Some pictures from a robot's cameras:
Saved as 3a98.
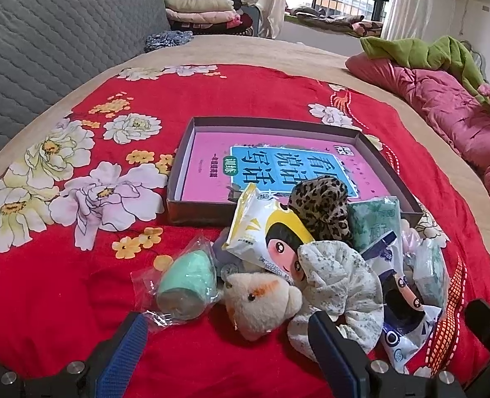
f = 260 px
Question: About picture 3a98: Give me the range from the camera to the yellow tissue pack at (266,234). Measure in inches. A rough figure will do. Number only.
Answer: 8

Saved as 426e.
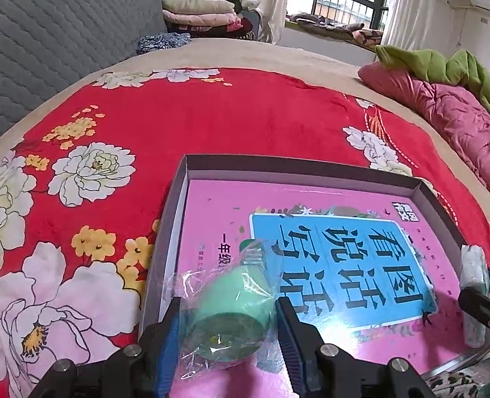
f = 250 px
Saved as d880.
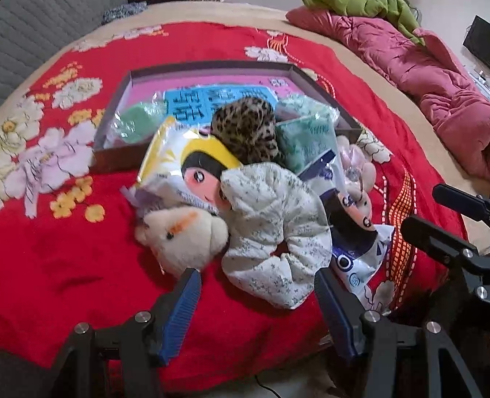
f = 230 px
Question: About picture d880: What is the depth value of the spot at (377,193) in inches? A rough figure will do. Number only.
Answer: 9

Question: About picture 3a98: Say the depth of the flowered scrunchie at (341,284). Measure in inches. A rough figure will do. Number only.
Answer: 7

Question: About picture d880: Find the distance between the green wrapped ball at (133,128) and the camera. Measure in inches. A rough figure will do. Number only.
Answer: 8

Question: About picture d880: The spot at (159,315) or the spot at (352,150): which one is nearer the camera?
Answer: spot at (159,315)

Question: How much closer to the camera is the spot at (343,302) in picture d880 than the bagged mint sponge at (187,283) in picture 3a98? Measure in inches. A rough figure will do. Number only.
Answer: 4

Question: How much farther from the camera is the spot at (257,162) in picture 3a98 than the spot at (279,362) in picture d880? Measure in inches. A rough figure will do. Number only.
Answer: 8

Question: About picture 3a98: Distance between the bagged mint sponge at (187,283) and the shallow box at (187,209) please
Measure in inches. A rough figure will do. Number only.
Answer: 3

